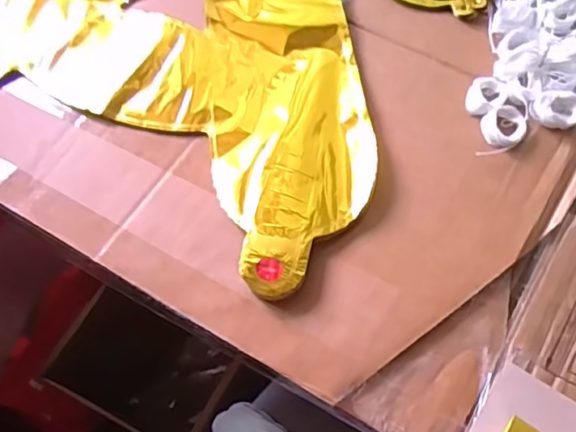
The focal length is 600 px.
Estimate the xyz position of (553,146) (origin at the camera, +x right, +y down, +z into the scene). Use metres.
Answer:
(0.178, -0.045, 0.393)

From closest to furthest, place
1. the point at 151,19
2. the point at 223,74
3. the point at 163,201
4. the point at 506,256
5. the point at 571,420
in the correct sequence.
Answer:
the point at 571,420 → the point at 506,256 → the point at 163,201 → the point at 223,74 → the point at 151,19

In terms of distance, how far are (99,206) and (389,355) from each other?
0.707ft

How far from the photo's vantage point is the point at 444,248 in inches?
14.37

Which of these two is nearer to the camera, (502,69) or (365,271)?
(365,271)

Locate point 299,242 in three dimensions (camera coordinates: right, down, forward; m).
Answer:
(0.008, 0.017, 0.367)

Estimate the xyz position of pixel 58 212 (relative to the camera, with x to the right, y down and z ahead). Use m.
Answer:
(-0.209, 0.000, 0.573)

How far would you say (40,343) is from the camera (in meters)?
0.820

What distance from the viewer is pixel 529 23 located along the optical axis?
0.438m

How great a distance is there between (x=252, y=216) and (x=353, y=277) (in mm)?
77

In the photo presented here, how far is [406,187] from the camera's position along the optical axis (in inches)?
15.28

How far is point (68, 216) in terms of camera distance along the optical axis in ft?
1.892

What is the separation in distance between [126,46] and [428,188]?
0.861 ft

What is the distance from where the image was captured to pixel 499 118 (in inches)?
15.79

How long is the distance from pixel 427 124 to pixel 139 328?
914mm

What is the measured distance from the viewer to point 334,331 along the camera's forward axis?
348 mm

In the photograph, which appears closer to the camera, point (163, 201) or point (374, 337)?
point (374, 337)

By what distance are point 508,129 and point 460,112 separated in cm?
3.4

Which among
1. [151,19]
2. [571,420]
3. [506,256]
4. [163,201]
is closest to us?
[571,420]

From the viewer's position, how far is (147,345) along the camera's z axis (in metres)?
1.200

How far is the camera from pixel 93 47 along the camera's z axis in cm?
48.1

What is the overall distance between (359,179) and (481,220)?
8.2cm

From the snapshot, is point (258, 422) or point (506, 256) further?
point (258, 422)
